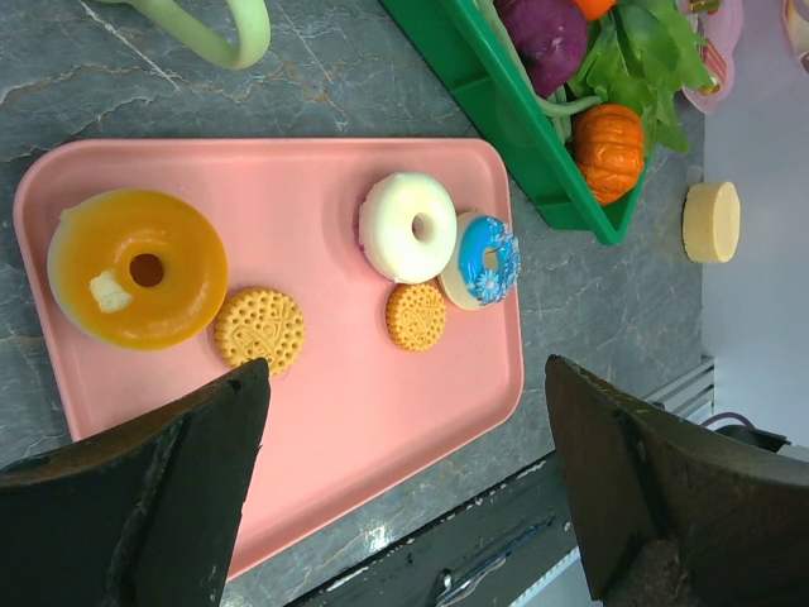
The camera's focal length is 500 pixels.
Question: From the camera's view, to sweep the orange iced donut at 135,258 away from the gripper, do you sweep to the right?
A. no
B. yes
Answer: A. no

Question: If this photo were mirrored horizontally, which would appear on the right, the orange iced donut at 135,258 or the white donut at 408,226?
A. the orange iced donut
B. the white donut
Answer: A. the orange iced donut

